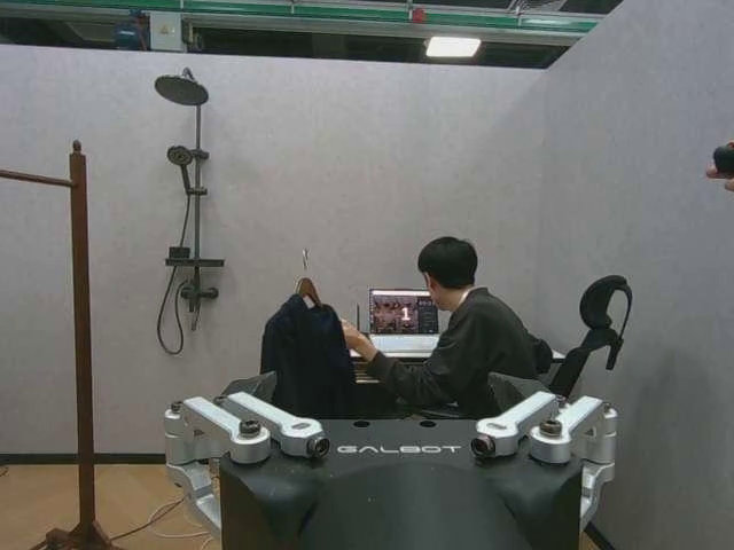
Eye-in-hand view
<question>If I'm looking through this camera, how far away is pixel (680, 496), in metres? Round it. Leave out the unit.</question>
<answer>1.40</answer>
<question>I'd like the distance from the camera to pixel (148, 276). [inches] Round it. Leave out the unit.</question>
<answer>93</answer>
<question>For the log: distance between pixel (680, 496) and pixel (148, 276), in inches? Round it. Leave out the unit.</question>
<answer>96</answer>
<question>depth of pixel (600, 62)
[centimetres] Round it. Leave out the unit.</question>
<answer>187</answer>
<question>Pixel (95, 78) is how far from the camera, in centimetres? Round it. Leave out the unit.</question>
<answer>229</answer>
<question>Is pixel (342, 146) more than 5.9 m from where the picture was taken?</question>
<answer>no</answer>
